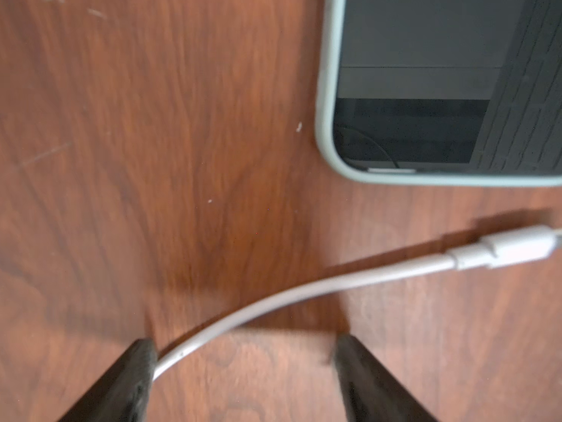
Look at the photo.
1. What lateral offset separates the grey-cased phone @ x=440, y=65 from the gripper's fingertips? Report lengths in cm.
My estimate is 4.6 cm right.
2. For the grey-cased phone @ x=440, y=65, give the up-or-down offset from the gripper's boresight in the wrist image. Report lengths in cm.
8.7 cm up in the tool frame.
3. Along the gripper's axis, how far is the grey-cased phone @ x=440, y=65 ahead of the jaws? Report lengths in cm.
The grey-cased phone @ x=440, y=65: 0.6 cm.
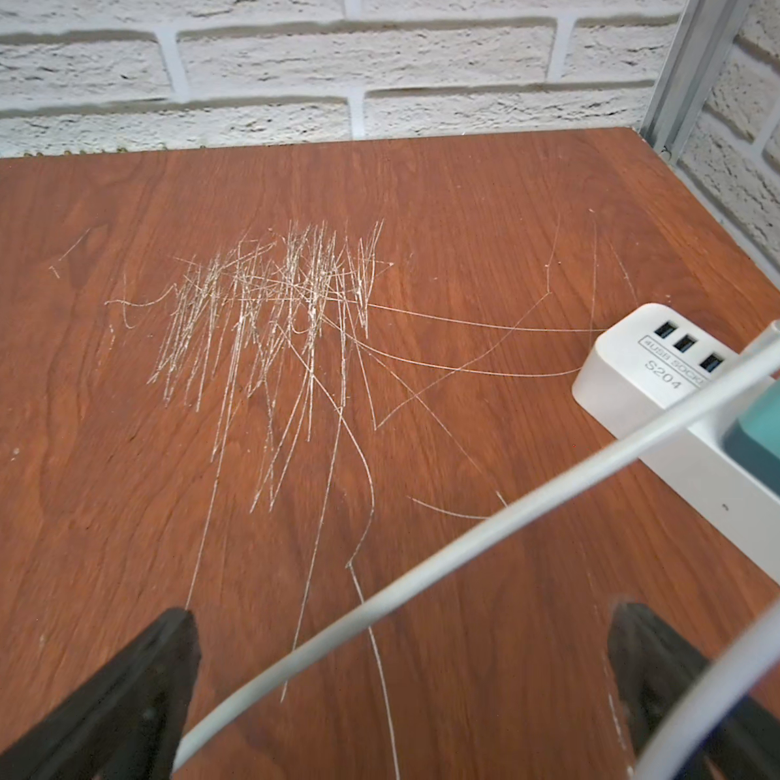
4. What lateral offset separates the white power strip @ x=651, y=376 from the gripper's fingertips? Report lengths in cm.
My estimate is 10.4 cm right.
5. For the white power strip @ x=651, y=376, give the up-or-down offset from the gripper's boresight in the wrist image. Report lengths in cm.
0.4 cm up in the tool frame.
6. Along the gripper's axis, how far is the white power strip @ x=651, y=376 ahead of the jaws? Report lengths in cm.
The white power strip @ x=651, y=376: 11.1 cm.
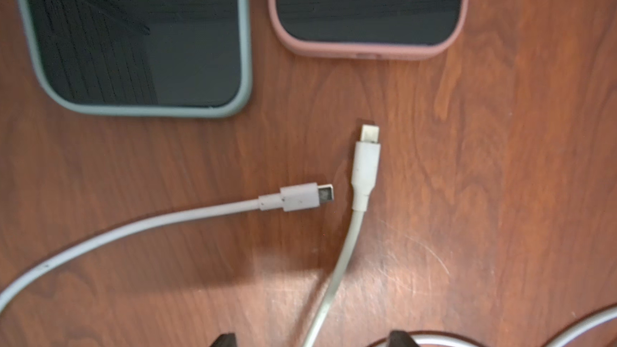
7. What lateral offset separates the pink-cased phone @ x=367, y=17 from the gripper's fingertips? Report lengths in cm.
My estimate is 1.9 cm right.
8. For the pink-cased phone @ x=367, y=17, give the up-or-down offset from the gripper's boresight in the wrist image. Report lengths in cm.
10.5 cm up in the tool frame.
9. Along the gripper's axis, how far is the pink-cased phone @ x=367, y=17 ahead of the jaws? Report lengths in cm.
The pink-cased phone @ x=367, y=17: 5.0 cm.
